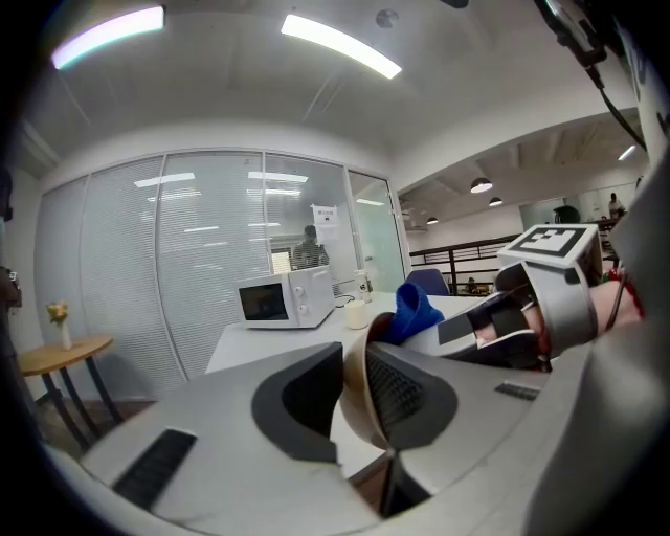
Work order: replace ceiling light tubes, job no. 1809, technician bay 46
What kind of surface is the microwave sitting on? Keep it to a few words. a white table
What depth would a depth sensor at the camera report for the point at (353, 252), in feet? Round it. about 7 ft
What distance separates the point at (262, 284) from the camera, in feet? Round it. about 2 ft
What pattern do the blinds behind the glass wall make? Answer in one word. Stripes
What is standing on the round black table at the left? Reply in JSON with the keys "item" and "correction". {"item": "a vase of flowers", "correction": "the table top is light wood, not black"}
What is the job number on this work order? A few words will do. job no. 1809
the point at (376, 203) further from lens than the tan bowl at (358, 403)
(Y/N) Y
